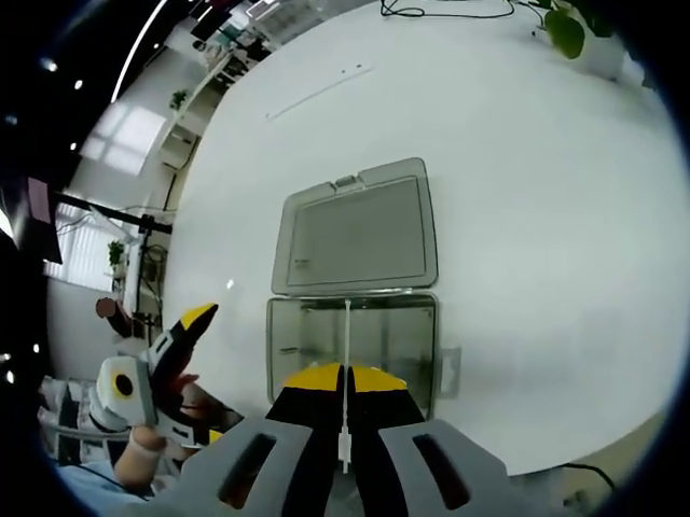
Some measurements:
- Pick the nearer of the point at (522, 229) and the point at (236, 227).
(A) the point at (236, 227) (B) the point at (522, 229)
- B
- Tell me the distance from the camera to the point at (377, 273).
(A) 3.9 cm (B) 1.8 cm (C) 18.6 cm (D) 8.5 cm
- C
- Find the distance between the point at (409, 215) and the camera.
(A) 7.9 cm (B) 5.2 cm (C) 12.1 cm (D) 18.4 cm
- D
